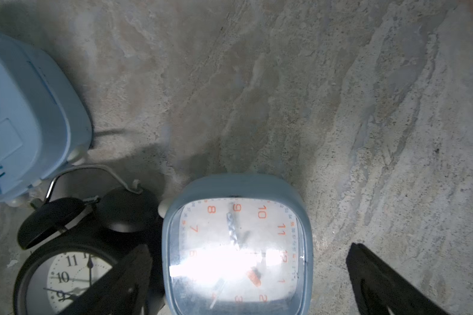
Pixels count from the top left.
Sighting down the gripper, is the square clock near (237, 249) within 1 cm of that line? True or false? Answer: false
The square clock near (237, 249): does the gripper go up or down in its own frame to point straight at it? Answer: down
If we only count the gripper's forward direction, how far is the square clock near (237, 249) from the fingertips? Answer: 2.2 cm
